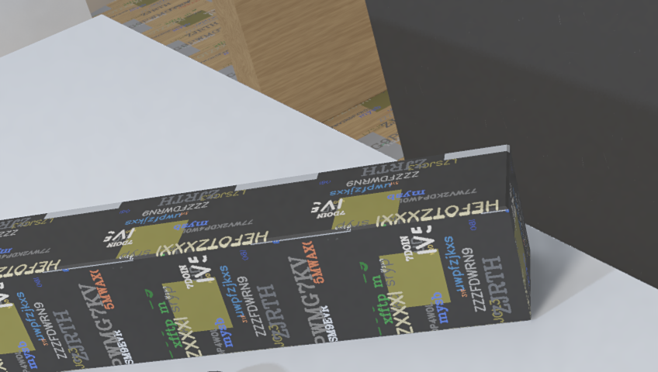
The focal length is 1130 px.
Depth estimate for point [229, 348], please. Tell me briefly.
Measured from the camera, point [229, 348] is 14.6 inches away.
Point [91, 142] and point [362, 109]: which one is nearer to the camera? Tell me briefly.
Of point [91, 142] and point [362, 109], the camera is closer to point [91, 142].
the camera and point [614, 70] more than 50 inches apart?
no
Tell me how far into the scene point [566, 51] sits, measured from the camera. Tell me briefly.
The distance between the lens and point [566, 51] is 26.3 inches.
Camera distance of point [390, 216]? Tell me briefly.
In camera coordinates, point [390, 216] has a depth of 13.3 inches.
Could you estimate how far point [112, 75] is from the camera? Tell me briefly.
From the viewpoint of this photo, point [112, 75] is 24.8 inches away.
